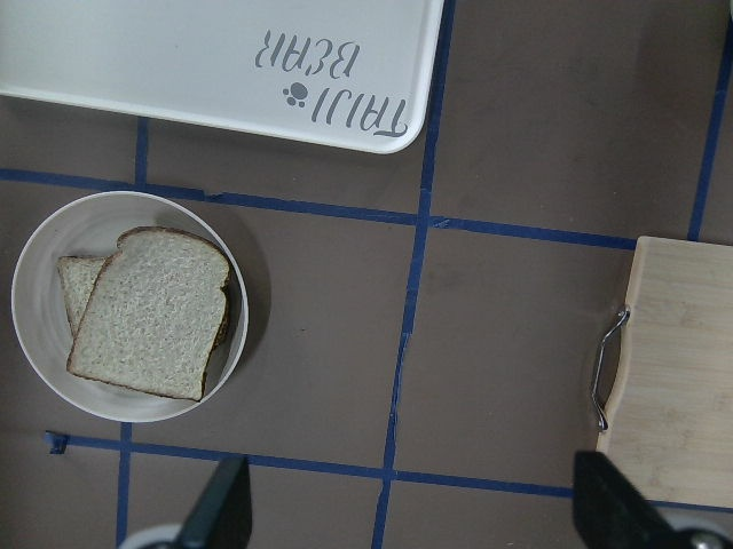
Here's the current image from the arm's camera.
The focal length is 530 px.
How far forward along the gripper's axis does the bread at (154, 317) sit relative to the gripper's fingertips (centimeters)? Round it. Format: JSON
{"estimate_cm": 26}
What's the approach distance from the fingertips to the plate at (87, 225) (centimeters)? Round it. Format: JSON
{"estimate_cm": 30}
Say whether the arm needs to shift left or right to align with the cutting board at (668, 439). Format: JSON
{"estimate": "right"}
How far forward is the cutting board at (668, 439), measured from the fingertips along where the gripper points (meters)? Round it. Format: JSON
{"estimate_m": 0.30}
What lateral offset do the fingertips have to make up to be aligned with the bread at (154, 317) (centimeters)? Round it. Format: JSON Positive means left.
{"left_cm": 18}
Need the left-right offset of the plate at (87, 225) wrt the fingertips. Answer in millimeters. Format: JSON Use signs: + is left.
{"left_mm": 250}
